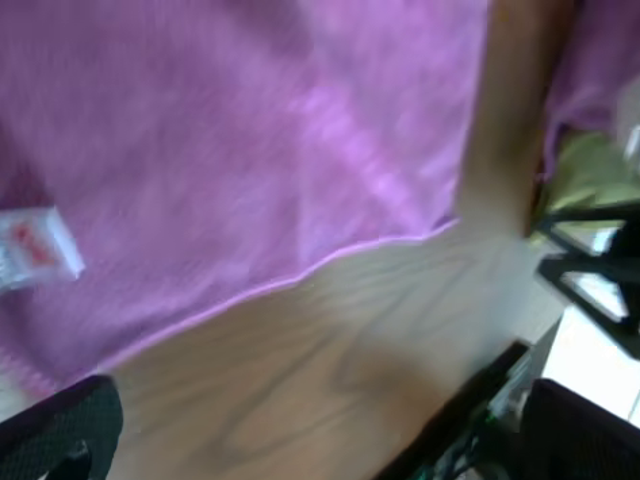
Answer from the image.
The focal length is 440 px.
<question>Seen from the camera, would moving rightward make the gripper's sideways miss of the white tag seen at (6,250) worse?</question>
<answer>Yes.</answer>
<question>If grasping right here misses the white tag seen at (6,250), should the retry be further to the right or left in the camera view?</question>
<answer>Left.</answer>
